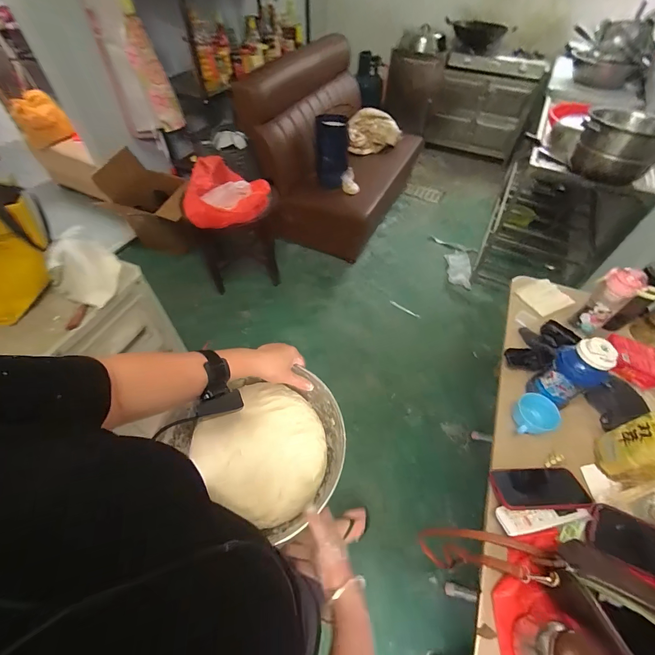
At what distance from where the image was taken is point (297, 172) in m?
2.010

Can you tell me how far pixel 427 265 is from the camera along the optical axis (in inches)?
74.93

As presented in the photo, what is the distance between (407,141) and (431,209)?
467 mm

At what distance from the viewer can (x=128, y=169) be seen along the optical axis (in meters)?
1.841

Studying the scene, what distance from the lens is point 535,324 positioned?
0.818 meters

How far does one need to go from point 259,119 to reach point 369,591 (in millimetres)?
2144

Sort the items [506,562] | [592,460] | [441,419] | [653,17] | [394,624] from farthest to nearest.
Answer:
[653,17], [441,419], [394,624], [592,460], [506,562]

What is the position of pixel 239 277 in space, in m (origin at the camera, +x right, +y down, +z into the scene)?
(-0.508, -0.287, 1.818)

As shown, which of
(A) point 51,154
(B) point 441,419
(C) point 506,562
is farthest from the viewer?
(A) point 51,154

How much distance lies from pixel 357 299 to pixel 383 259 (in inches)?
14.83

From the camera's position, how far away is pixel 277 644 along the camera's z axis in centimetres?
30.8

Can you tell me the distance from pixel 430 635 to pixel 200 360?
1.136 meters

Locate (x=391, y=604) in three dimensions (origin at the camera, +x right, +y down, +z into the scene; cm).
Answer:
(21.4, 92.1, 105.0)

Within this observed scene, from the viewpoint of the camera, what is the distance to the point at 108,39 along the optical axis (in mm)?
1314

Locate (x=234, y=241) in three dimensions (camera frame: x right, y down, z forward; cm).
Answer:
(-54.8, -50.9, 185.7)

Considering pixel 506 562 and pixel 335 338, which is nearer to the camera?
pixel 506 562

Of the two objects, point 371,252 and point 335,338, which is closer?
point 335,338

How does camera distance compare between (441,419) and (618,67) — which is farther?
(618,67)

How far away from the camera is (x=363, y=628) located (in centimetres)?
34.9

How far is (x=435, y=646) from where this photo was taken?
3.066 feet

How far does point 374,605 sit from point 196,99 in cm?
220.6

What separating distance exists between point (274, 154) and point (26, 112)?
141.7cm

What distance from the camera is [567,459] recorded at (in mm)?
625
